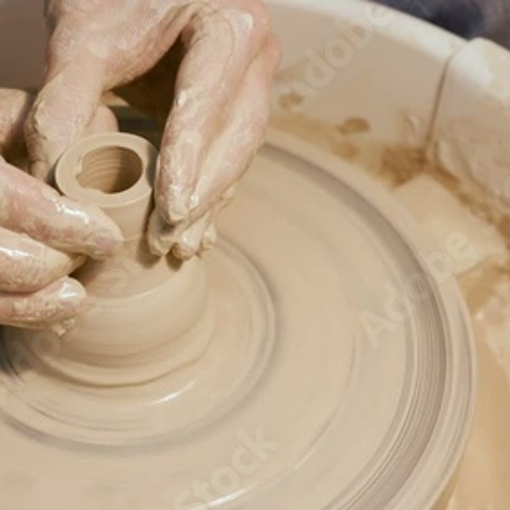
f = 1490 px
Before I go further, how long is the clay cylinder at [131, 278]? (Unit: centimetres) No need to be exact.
11

